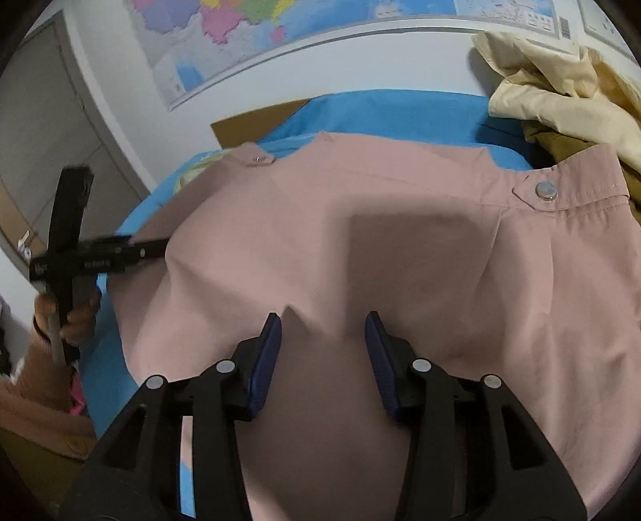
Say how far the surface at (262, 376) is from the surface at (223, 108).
57.8 cm.

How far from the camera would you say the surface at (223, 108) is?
45.3 cm.

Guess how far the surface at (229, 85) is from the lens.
39.1 cm.

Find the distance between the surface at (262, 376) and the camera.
7.3 cm.

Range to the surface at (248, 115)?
43.5 cm.

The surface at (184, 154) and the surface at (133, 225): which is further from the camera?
The surface at (184, 154).

